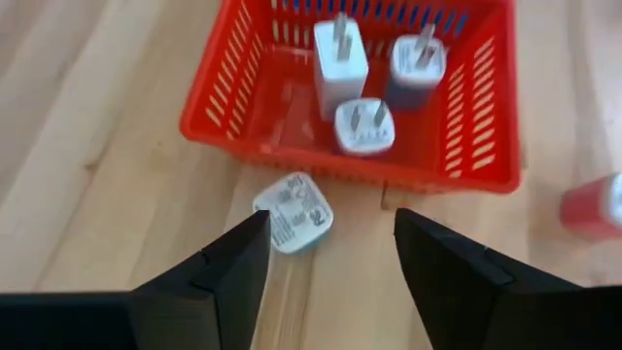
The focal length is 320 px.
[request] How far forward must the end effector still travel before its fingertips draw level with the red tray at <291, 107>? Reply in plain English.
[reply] Ignoring sideways offset, the red tray at <291, 107> is ahead of the fingertips along the tool axis by 114mm.
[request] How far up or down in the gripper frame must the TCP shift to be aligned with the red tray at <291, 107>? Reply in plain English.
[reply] The TCP, moving up or down in the gripper's frame to center on the red tray at <291, 107>, needs to go 22mm up.
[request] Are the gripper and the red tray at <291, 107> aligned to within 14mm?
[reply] No
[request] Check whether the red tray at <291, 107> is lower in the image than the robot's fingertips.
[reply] No.
